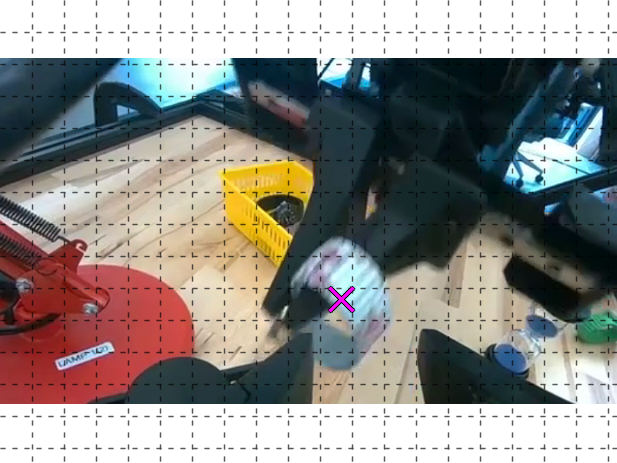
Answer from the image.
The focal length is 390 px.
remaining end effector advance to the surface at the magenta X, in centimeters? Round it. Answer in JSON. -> {"answer_cm": 2}
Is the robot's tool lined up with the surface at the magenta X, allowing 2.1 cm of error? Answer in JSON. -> {"answer": true}
